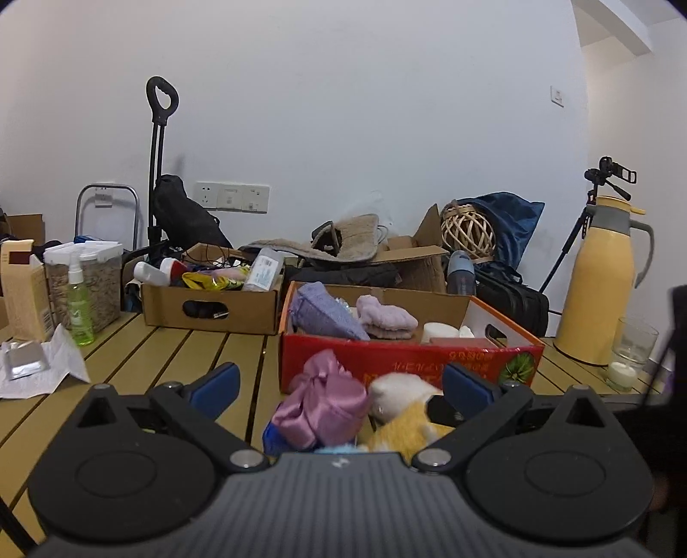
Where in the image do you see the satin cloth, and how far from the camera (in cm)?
(322,408), 21.3 cm

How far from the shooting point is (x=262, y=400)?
31.3cm

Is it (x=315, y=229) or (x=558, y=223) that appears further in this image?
(x=558, y=223)

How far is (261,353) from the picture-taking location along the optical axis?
0.419 m

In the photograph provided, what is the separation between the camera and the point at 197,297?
440 millimetres

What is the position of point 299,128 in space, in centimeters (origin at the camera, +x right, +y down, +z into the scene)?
(-13.8, -51.8, 95.7)

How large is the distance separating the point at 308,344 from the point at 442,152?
0.980 metres

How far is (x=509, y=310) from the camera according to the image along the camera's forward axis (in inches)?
22.88

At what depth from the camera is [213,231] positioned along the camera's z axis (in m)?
0.801

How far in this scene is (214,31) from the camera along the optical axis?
808mm

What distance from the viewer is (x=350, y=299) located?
1.763ft

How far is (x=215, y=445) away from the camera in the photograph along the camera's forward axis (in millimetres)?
63

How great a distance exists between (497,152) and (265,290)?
3.493 ft

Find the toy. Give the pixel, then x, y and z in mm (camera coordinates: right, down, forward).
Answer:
(406, 415), at (51, 102, 235)

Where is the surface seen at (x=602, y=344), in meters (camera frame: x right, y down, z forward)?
(0.474, 0.105, 0.433)

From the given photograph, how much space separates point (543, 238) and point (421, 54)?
0.898 meters

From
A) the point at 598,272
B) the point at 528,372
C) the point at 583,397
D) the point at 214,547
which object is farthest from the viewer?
the point at 598,272

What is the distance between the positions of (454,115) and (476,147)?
5.64 inches

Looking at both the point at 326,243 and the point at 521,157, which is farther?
the point at 521,157
